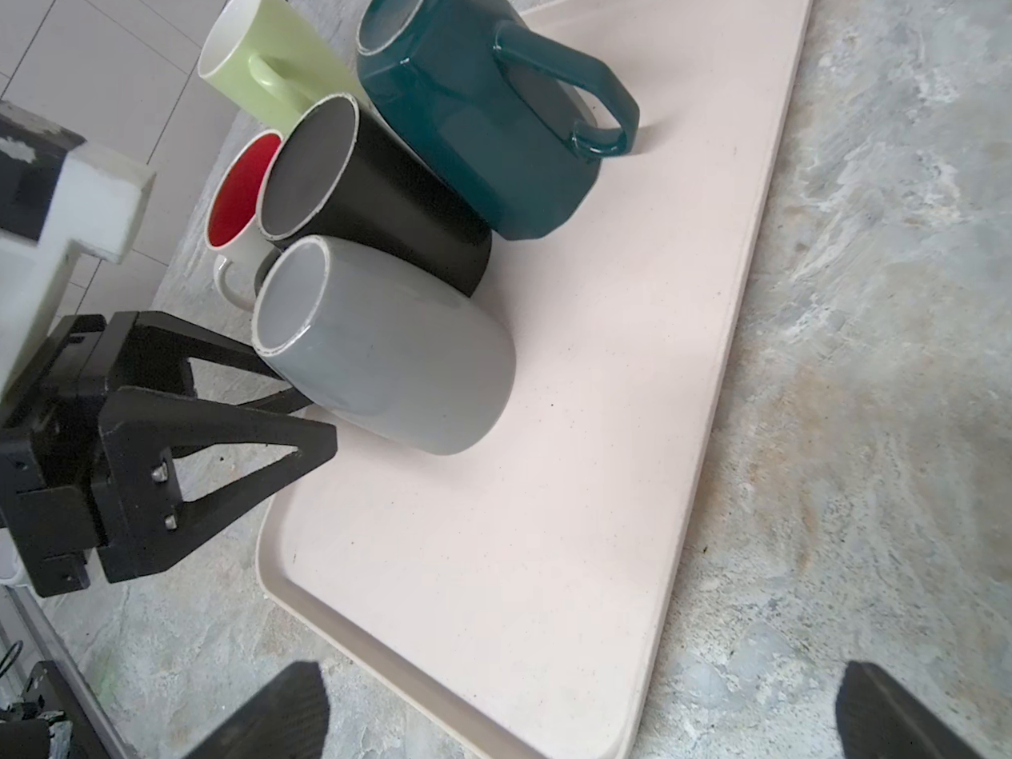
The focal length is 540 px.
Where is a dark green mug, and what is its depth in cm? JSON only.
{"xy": [463, 77], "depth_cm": 23.8}
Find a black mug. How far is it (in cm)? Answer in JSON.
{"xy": [346, 187], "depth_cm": 25.8}
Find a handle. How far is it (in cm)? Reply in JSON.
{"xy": [522, 47], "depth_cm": 23.7}
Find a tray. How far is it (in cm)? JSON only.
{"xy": [485, 567], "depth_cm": 26.2}
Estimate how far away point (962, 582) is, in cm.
16.8
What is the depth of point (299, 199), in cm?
27.1
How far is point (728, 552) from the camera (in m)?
0.208
